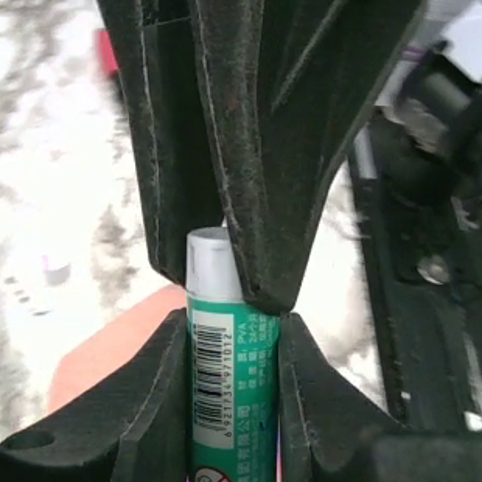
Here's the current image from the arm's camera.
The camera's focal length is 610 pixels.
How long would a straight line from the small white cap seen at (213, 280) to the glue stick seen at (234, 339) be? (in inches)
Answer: 0.5
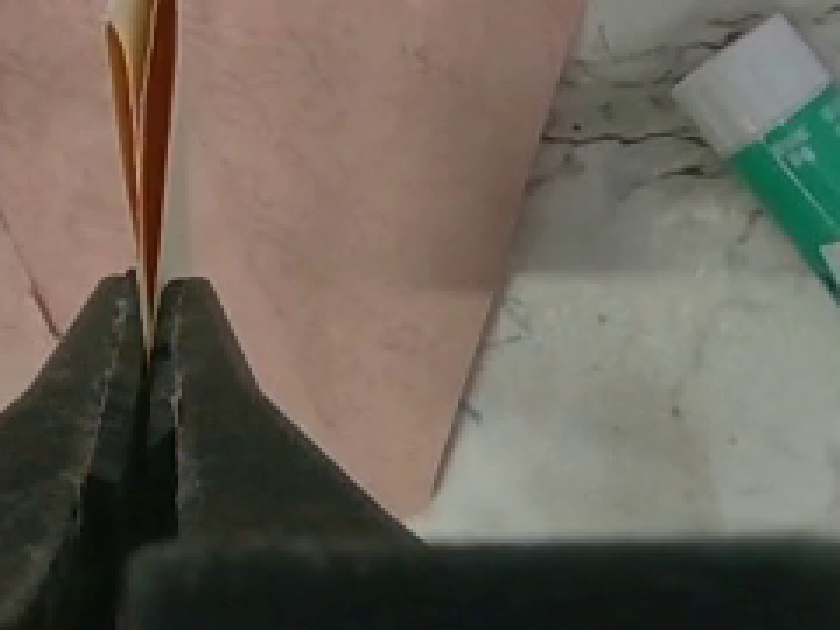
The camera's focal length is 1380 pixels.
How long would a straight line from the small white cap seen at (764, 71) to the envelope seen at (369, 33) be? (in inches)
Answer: 2.8
